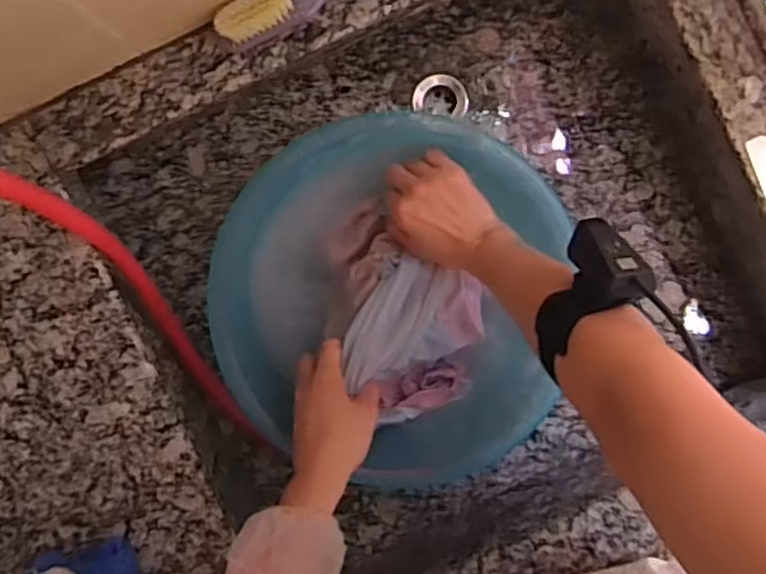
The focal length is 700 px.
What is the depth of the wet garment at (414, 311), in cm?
69.4
